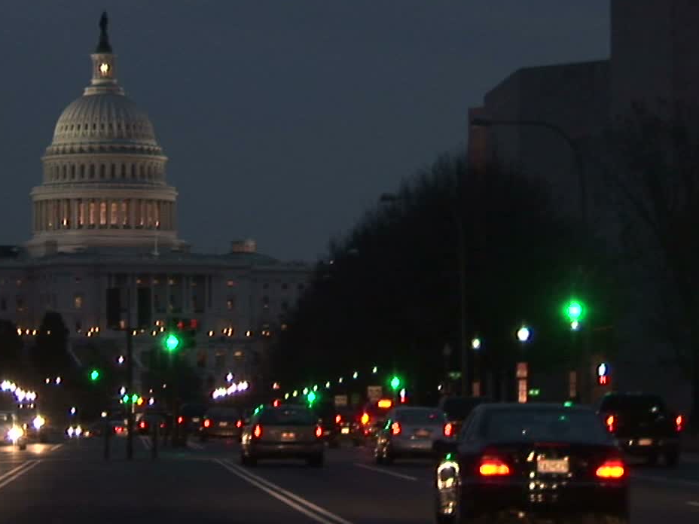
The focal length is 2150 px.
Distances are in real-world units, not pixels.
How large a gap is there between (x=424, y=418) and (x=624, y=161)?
25766mm

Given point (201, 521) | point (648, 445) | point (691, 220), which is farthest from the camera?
point (691, 220)

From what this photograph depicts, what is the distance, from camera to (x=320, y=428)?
50697 millimetres

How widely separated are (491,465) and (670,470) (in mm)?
26388

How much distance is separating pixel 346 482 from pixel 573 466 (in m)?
18.6

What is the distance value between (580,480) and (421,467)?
2906 cm

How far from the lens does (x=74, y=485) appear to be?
3857cm

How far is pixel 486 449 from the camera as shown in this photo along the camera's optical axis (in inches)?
885

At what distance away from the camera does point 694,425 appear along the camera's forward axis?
7316cm

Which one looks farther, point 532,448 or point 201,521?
point 201,521

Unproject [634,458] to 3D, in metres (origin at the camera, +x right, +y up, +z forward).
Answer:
(6.82, -4.72, 52.02)

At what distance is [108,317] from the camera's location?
54.3 meters

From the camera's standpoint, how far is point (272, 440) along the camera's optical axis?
50.4 metres

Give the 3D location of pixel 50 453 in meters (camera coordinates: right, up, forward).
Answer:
(-9.20, -5.90, 65.77)

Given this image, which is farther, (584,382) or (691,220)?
(691,220)

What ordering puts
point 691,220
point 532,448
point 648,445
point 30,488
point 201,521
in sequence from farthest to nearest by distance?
1. point 691,220
2. point 648,445
3. point 30,488
4. point 201,521
5. point 532,448

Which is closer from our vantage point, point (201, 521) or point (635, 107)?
point (201, 521)

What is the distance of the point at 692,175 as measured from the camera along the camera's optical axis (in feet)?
236

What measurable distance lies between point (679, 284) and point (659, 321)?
27.1ft

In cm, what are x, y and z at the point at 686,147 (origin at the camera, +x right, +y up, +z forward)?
(1127, 385, 7263)

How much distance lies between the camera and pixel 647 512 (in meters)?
29.6

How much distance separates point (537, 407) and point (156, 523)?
226 inches

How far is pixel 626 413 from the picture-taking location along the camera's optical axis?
49.8 meters
